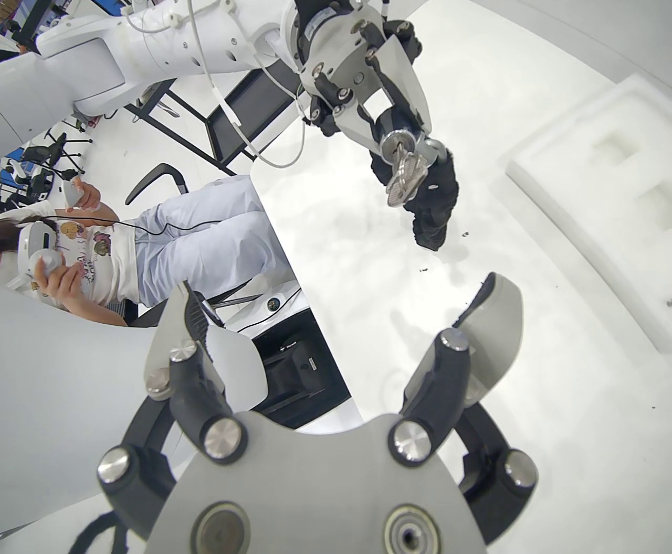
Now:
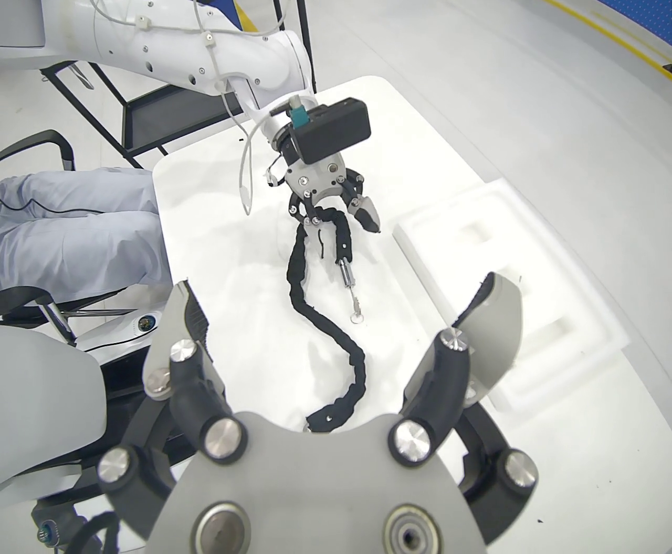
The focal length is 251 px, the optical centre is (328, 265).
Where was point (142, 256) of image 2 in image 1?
[258, 250]
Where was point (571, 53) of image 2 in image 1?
out of view
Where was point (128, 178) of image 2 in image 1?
[231, 186]
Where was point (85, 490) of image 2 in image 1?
hidden
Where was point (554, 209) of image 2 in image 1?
out of view
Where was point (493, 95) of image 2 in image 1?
out of view
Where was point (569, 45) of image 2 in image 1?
out of view
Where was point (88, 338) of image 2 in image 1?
[234, 322]
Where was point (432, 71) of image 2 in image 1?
out of view
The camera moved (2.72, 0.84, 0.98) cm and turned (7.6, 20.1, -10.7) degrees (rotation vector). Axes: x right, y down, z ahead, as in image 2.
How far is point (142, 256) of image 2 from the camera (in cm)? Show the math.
Same point in image 1: (258, 250)
Lens distortion: small
Corrected for the turn = (258, 250) rotated by (-7.6, -20.1, 10.7) degrees = (150, 259)
Shift in x = 150 - 142 = 8 px, too small to triangulate
Depth by eye: about 62.1 cm
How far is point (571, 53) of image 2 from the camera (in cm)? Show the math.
Same point in image 1: out of view, so can't triangulate
Depth by eye: about 147.9 cm
